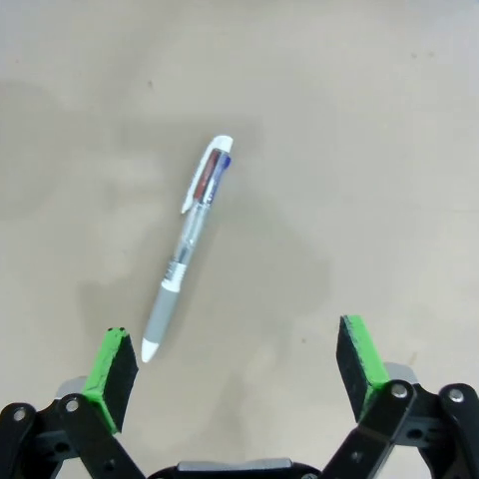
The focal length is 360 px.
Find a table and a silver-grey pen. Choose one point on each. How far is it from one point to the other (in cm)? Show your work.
Table: pixel (389, 150), depth ~ 21.4 cm
Silver-grey pen: pixel (191, 242), depth ~ 20.1 cm
Difference in the image plane ~ 13.9 cm
Depth difference = 21.4 - 20.1 = 1.3 cm
Total distance = sqrt(difference in the image plane**2 + depth difference**2) = sqrt(13.9**2 + 1.3**2) = 14.0 cm
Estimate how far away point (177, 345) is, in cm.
21.8
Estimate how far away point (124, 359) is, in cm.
12.1
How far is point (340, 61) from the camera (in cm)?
20.0
